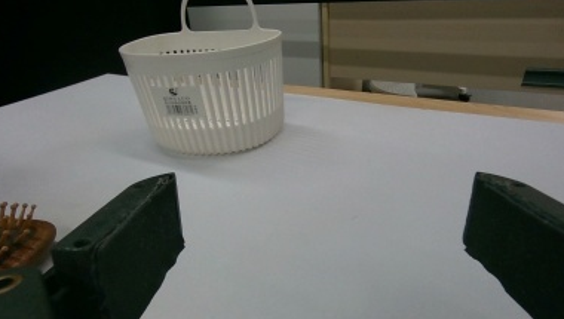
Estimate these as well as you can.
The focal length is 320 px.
Looking at this photo, is the spot at x=497, y=198 farther from the camera than the white slotted basket at x=210, y=100? Answer yes or no.
no
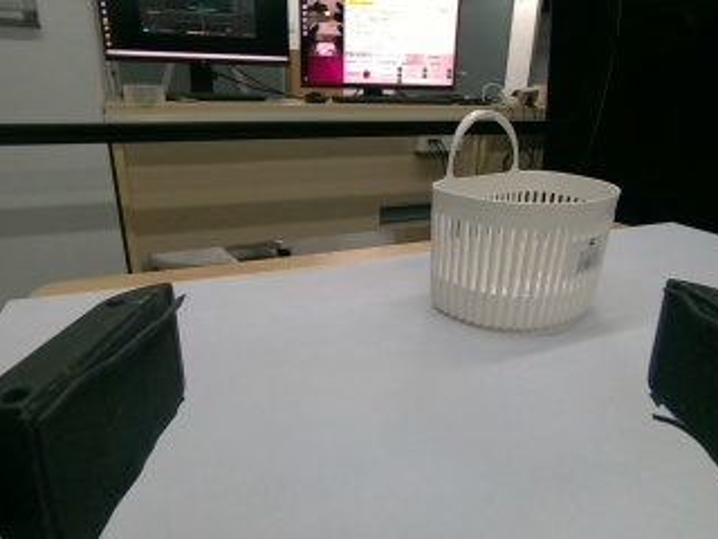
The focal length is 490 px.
Looking at this photo, is the wooden desk at x=315, y=169 farther from the camera than the basket at x=521, y=243? Answer yes or no.
yes
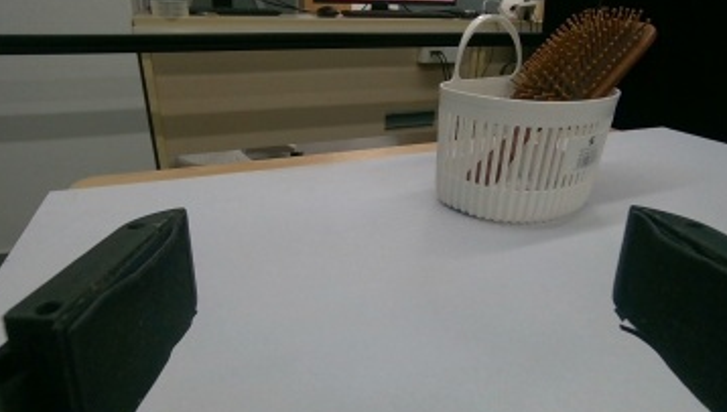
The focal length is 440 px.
Looking at this photo, is the spot at x=415, y=392 farther from the camera than the wooden desk at x=281, y=76? Answer yes or no.
no
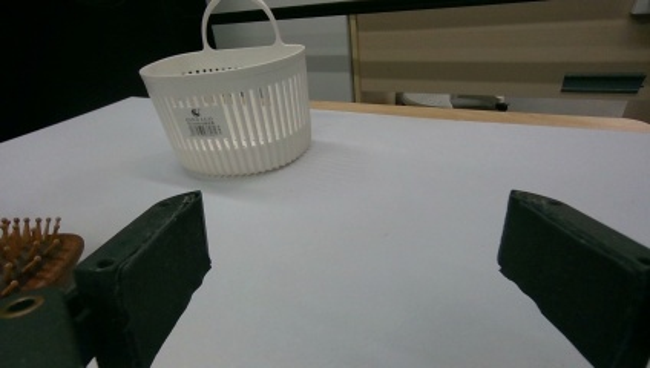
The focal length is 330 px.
Looking at this photo, is the spot at x=155, y=101 farther from the camera than the spot at x=540, y=183? Answer yes or no.
yes
